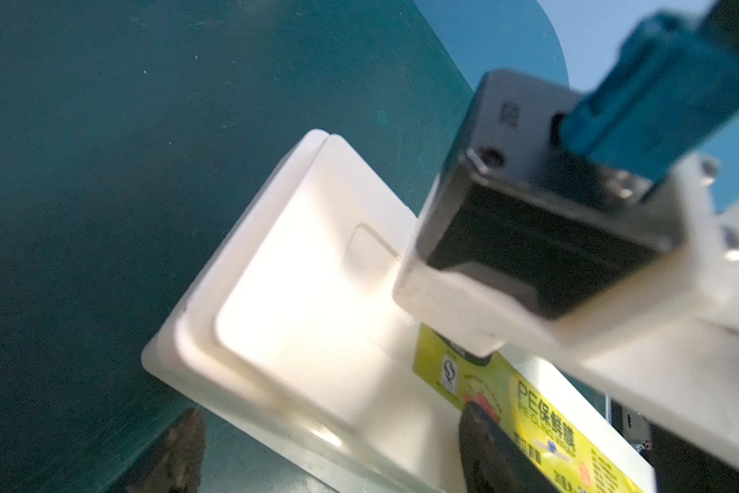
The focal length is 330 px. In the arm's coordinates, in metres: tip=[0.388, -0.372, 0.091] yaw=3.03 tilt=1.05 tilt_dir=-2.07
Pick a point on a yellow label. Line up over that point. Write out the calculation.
Yellow label: pixel (539, 414)
Where the gripper would land: (331, 407)
Offset right in the image ~ 0.080 m
Offset up in the image ~ -0.003 m
Image right, in the arm's axes = (cos(yaw), sin(yaw)) = (cos(3.03), sin(3.03)) = (-0.994, 0.111)
Image up, in the arm's axes = (-sin(yaw), cos(yaw)) = (-0.111, -0.994)
Move = offset right * image right + offset up * image up = 0.080 * (-0.994, 0.111) + (-0.003) * (-0.111, -0.994) = (-0.079, 0.012) m
Target = tip + move = (0.388, -0.372) + (-0.079, 0.012) = (0.309, -0.360) m
Distance to move = sqrt((-0.079)**2 + 0.012**2) = 0.080 m
Already lined up (within 0.02 m)? 0.080 >= 0.02, so no
